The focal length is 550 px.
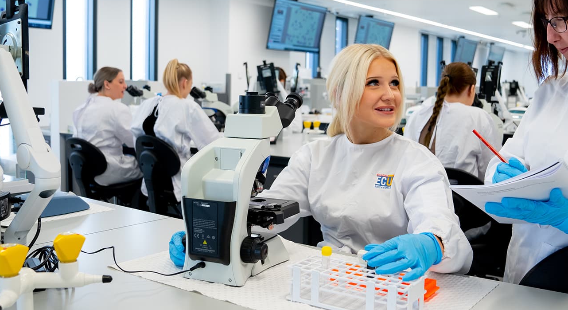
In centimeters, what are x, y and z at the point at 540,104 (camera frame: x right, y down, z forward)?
(70, -14, 147)

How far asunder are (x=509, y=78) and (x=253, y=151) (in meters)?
18.2

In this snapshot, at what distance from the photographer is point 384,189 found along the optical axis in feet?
5.11

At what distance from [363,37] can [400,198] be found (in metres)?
9.77

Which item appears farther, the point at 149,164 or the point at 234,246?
the point at 149,164

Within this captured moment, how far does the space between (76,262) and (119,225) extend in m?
0.74

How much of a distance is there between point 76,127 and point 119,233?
2.66 m

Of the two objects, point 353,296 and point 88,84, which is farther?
point 88,84

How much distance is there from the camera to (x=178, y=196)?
12.2ft

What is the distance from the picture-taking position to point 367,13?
35.0 feet

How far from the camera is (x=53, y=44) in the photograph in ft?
22.3

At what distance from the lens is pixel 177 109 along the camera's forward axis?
386 cm

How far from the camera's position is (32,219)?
49.1 inches

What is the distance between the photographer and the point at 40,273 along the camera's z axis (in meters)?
1.06

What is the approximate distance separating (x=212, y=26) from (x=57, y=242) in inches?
319

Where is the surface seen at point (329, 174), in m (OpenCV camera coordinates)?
(0.14, 0.06, 1.66)

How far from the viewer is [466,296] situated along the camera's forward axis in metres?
1.17

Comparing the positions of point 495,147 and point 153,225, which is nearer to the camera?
point 153,225

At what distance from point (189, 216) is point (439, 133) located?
2.27 metres

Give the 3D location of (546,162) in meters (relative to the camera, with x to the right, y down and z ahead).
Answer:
(0.66, 0.02, 1.35)

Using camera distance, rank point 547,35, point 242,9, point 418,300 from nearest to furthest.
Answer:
1. point 418,300
2. point 547,35
3. point 242,9

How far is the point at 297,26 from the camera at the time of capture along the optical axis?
935 cm

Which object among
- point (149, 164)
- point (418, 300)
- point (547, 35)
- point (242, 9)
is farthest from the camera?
point (242, 9)
